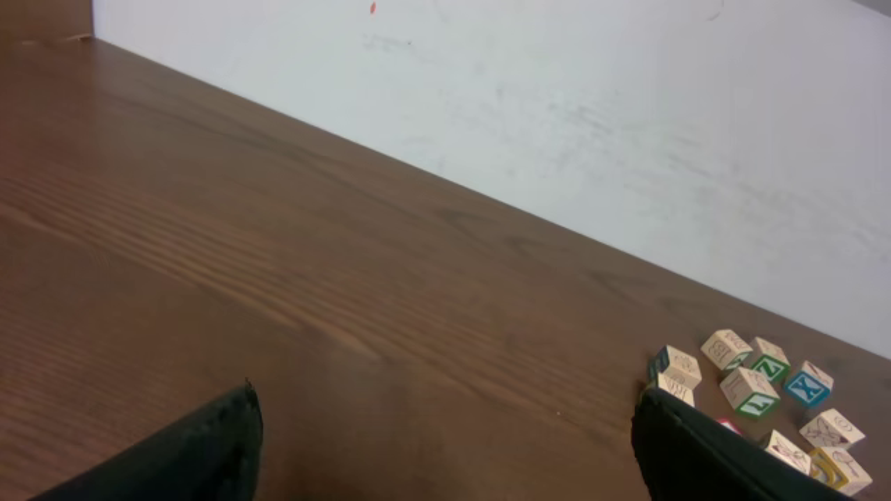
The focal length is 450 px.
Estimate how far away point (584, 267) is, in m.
0.54
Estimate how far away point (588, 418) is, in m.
0.34
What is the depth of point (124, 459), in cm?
6.2
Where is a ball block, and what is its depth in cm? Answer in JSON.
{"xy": [830, 432], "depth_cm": 39.8}
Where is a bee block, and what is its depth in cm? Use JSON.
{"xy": [746, 388], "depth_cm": 40.8}
